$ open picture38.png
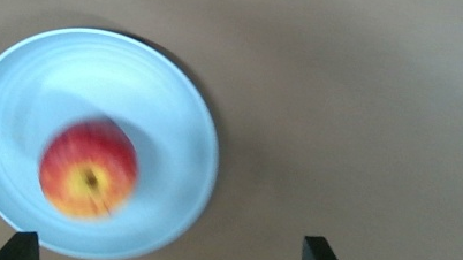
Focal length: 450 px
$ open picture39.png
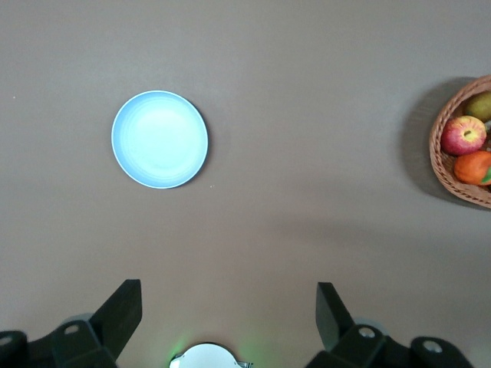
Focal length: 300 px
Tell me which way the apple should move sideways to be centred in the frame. Left
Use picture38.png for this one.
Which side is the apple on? Left
